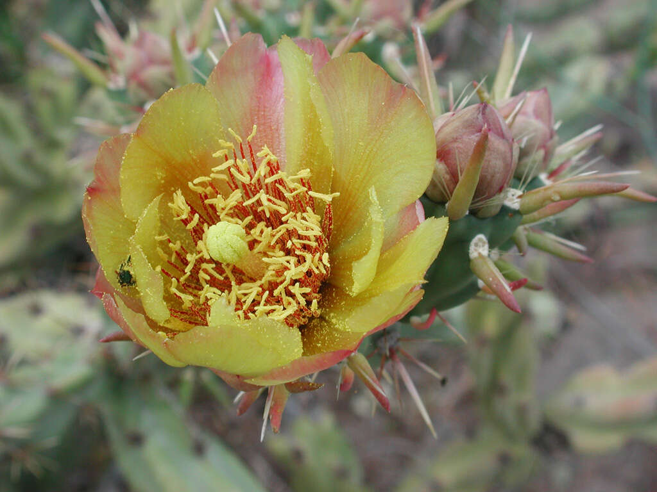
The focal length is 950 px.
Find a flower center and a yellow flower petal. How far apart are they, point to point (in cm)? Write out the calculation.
Flower center: pixel (248, 239), depth ≈ 15.3 cm
Yellow flower petal: pixel (374, 141), depth ≈ 13.8 cm
Offset in the image plane ≈ 2.4 cm
Depth offset = 15.3 - 13.8 = 1.5 cm
Straight-line distance = √(offset in the image plane² + depth offset²) = √(2.4² + 1.5²) = 2.8 cm
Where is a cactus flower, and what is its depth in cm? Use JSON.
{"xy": [267, 214], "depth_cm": 15.2}
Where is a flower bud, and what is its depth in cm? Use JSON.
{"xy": [463, 147], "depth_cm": 13.5}
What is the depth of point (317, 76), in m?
0.14
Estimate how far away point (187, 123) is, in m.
0.14
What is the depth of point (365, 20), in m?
0.20
